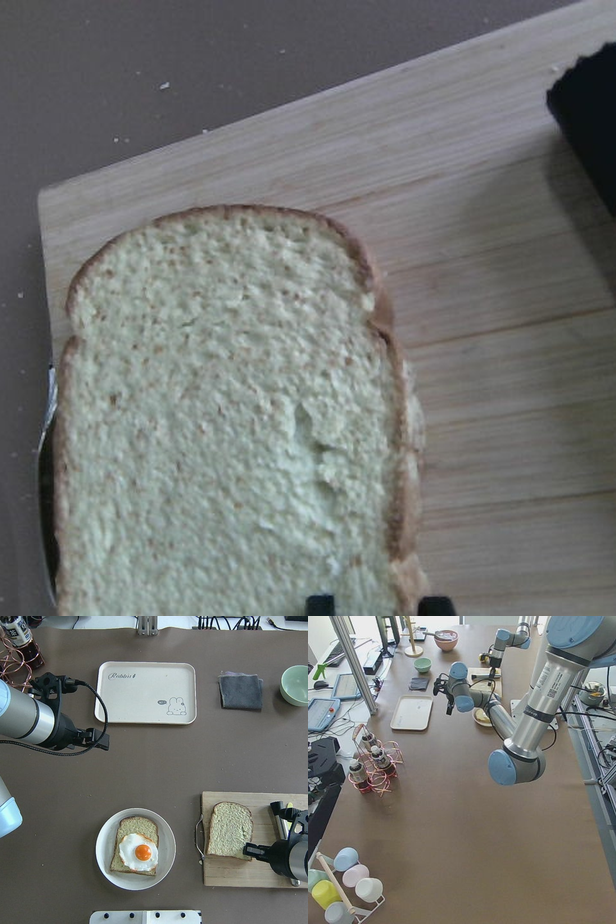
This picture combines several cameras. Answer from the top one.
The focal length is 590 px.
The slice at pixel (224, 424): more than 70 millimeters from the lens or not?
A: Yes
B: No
A
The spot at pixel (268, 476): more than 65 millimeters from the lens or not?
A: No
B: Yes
B
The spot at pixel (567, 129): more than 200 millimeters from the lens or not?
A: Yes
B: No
B
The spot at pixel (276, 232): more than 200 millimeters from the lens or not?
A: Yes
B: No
B
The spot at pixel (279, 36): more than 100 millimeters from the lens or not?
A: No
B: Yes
B
